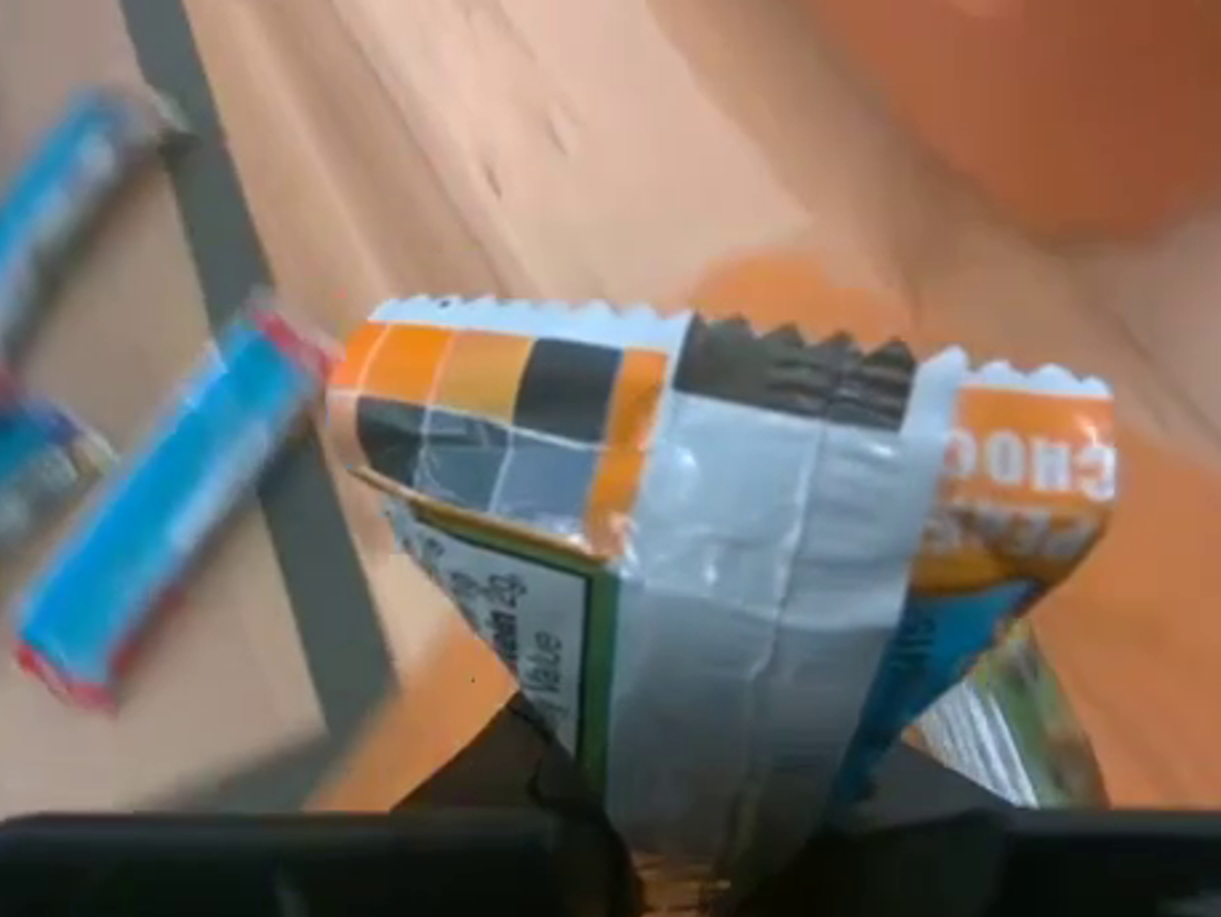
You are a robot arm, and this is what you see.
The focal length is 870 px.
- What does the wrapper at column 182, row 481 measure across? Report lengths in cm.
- About 3.2 cm.
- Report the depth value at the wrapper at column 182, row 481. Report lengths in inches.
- About 10.2 in.
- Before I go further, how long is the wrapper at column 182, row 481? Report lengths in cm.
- About 13.2 cm.
